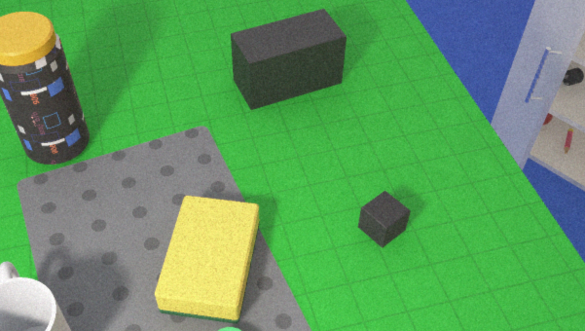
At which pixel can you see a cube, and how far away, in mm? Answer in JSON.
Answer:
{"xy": [383, 218], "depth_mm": 606}

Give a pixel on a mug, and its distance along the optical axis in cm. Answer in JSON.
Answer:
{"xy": [17, 328], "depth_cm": 54.3}

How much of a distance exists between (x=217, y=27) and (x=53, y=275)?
39.5 centimetres

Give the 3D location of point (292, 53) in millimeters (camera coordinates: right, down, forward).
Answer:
(0, -121, 708)

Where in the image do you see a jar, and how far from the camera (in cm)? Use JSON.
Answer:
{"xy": [36, 87], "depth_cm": 59.8}

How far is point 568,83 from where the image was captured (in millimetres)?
1870

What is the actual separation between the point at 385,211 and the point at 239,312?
0.540ft

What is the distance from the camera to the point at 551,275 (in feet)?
1.996

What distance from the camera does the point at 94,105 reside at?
2.443 feet

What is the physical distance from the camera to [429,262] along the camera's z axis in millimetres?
615

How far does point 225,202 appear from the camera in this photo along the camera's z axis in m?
0.614

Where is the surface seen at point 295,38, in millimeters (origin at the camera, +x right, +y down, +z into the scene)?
(3, -138, 720)

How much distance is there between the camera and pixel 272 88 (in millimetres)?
732

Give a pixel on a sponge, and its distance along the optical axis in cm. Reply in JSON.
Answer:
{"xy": [208, 260], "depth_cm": 57.1}

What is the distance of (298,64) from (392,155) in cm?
14.3

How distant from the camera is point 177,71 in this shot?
786 mm

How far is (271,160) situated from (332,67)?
13.7 centimetres

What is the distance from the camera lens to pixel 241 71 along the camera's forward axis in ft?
2.392
